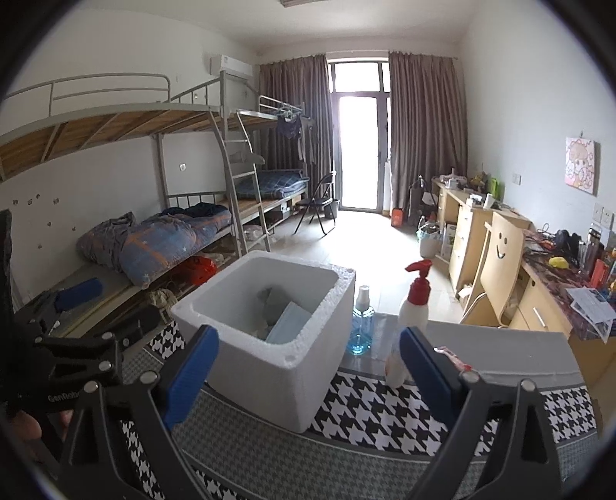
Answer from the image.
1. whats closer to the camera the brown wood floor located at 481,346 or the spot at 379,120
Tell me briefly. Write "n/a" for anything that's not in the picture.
n/a
2. How far away does the houndstooth cloth located at 385,414 sit from the point where this was shot? Use a full sentence. Write "n/a" for anything that's not in the picture.
In camera coordinates, the houndstooth cloth located at 385,414 has a depth of 264 mm.
3. Say the depth of the houndstooth-covered bench located at 403,407. Use a full sentence. Write "n/a" for anything that's not in the picture.
From the viewpoint of this photo, the houndstooth-covered bench located at 403,407 is 269 mm away.
4. Can the camera see the white foam box right now?
yep
